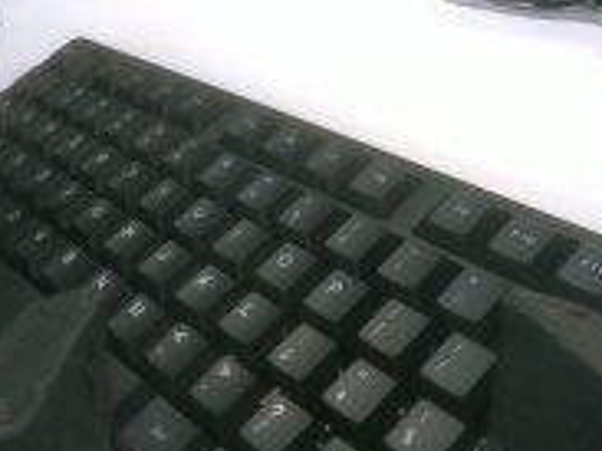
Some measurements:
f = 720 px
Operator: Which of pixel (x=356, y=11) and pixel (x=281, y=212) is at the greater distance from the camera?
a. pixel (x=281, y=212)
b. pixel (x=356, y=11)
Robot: b
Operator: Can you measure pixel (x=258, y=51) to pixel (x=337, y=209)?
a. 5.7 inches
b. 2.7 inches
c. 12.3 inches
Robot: a
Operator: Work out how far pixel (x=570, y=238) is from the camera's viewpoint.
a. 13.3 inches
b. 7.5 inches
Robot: b
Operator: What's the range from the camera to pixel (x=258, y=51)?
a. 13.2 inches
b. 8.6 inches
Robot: a
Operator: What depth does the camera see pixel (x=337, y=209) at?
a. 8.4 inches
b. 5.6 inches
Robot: a
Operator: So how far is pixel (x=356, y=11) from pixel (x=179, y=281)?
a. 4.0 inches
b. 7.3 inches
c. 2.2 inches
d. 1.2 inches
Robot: b
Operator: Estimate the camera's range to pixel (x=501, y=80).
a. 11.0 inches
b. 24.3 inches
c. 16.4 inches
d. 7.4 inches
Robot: a
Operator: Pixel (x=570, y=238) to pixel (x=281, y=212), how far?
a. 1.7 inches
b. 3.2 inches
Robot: b
